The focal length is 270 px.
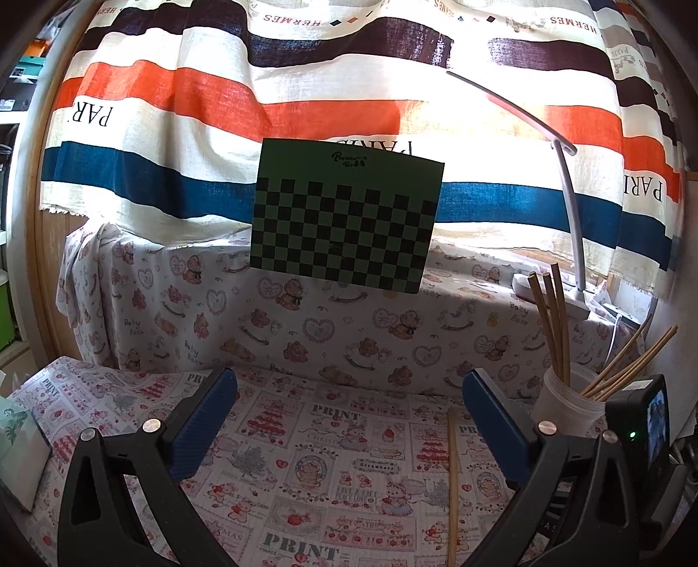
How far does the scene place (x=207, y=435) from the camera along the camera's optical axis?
0.242ft

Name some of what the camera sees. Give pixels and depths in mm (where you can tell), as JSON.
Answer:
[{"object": "white desk lamp", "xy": [573, 218]}, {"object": "loose chopstick", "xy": [452, 484], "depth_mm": 189}, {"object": "striped curtain", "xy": [174, 87]}, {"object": "cup", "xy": [567, 406]}, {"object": "green-and-black checkerboard card", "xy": [344, 218], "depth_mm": 241}]

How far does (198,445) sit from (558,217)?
1.593 feet

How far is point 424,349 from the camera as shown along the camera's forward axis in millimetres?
306

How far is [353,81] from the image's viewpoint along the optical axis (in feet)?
0.829

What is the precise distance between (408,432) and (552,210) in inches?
15.28

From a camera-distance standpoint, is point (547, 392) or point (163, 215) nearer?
point (547, 392)

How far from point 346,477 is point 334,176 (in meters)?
0.271

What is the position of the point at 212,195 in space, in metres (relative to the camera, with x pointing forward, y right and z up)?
(0.292, -0.170, 0.121)

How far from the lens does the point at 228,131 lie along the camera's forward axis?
261mm

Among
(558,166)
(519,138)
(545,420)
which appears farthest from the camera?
(519,138)

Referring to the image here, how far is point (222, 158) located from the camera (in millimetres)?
277

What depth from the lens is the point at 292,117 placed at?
0.906 feet

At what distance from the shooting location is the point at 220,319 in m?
0.303

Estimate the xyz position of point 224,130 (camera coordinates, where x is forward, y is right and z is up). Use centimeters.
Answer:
(25.9, -14.9, 19.6)

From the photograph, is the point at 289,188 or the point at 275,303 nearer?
the point at 289,188

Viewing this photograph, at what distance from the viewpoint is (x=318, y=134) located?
0.975 ft

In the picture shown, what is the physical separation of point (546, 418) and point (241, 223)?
1.463ft
